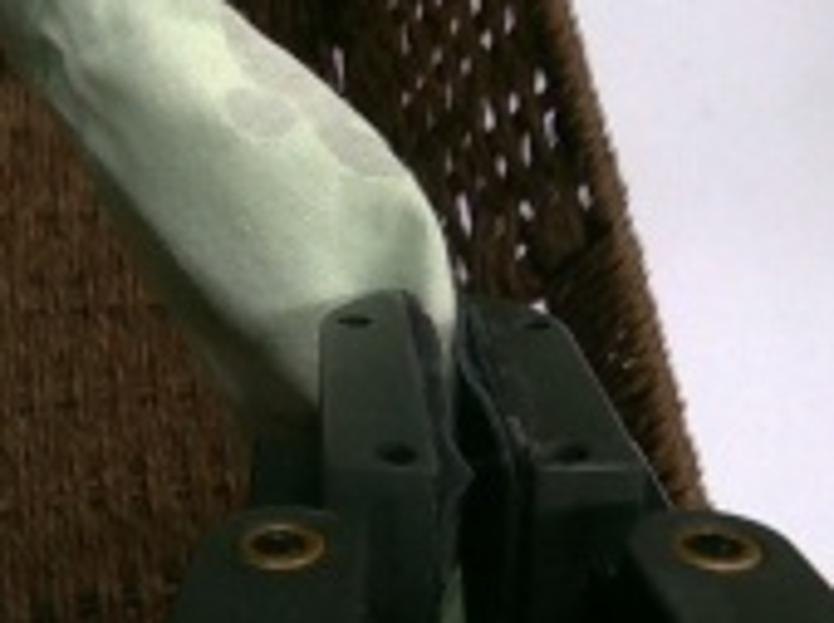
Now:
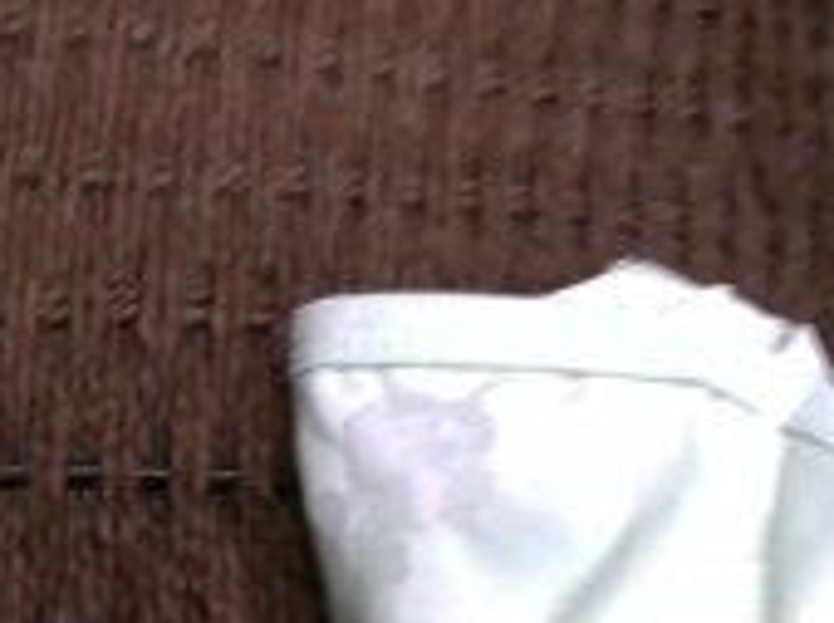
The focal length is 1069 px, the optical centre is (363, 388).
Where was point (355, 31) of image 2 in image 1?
out of view
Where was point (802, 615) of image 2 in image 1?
out of view
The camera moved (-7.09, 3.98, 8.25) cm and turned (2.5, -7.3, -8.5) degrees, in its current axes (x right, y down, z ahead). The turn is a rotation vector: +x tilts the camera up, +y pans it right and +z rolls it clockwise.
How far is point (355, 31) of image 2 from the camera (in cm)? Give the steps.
Match in image 1: out of view, so can't triangulate
Depth ≈ 20.1 cm
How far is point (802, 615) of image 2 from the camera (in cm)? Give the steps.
Match in image 1: out of view, so can't triangulate
Depth ≈ 16.0 cm
